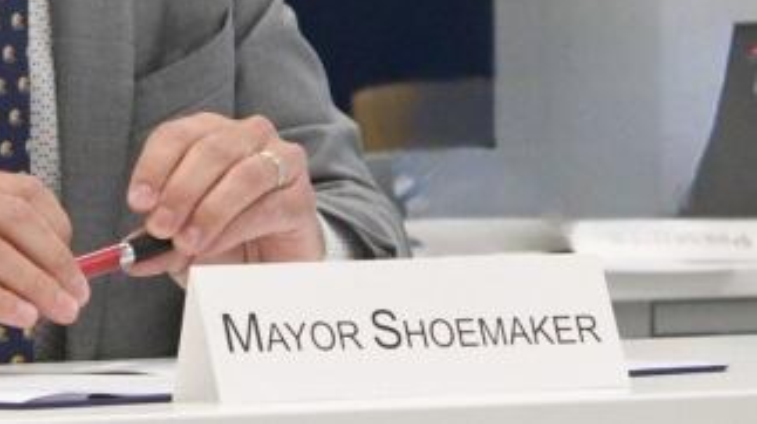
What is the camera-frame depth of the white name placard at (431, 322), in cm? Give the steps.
Opposite edges: (178, 345), (618, 327)
True size across the view ≈ 19.8 cm
Size in pixels = √((618 − 178)² + (345 − 327)²) = 440 px
Focal length ≈ 5320 px
Depth = focal length × true size ÷ size in pixels = 5320 × 19.8 ÷ 440 = 239.4 cm
